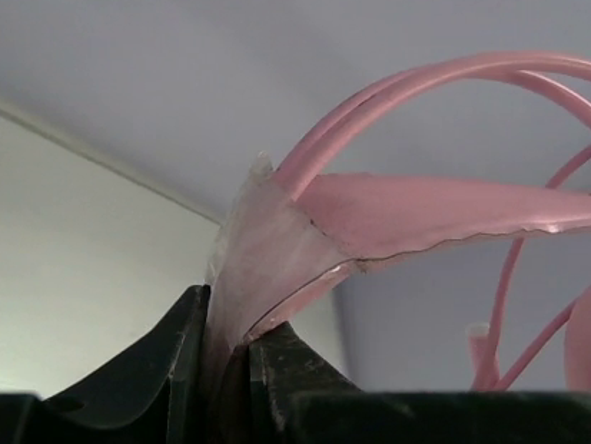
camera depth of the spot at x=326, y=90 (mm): 607
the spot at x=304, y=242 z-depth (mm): 125
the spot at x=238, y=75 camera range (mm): 568
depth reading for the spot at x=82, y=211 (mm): 589
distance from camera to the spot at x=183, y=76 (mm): 560
